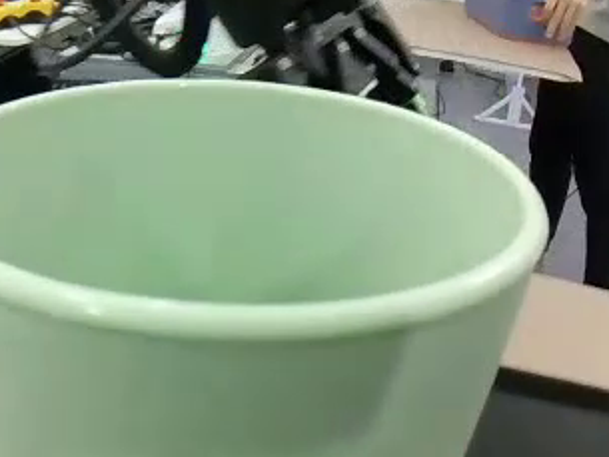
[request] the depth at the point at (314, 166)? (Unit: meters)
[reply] 0.134 meters
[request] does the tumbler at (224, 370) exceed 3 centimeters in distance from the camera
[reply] yes
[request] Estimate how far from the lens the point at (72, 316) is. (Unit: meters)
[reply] 0.059 meters
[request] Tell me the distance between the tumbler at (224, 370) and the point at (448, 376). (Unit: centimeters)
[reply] 2.5 centimeters
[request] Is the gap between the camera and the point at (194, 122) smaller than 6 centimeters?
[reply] no
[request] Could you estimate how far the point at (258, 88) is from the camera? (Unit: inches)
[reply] 5.2 inches
